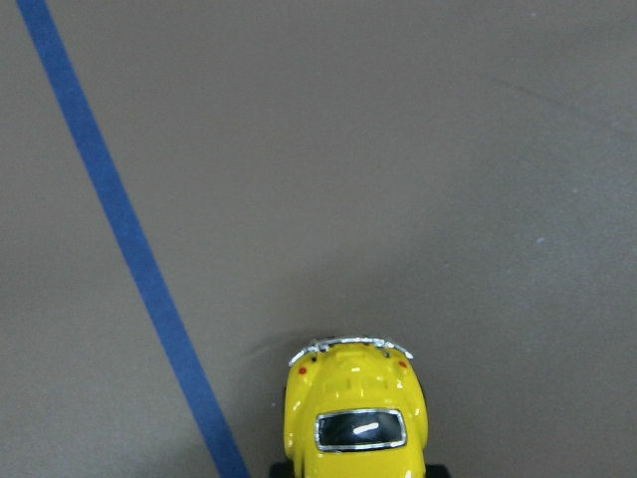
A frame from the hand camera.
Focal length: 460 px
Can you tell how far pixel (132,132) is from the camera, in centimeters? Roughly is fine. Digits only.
18
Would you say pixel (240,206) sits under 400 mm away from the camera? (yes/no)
yes
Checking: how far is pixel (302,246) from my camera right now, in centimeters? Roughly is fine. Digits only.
18
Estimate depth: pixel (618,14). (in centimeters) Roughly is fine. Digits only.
19
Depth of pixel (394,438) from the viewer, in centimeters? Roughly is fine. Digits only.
12
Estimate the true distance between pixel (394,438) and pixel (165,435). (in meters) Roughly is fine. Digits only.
0.10
